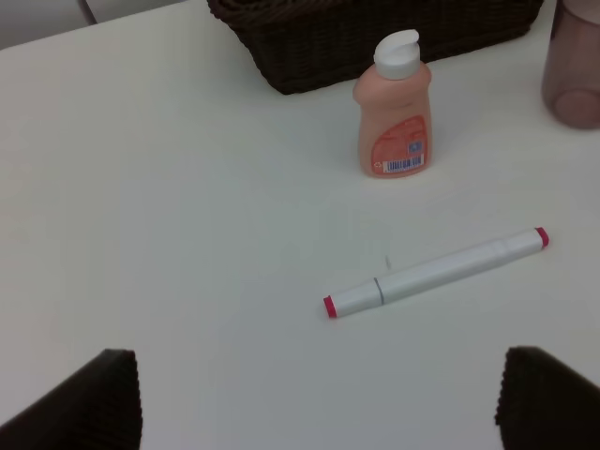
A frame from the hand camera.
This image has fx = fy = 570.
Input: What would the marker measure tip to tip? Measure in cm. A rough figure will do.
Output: Around 16 centimeters long.
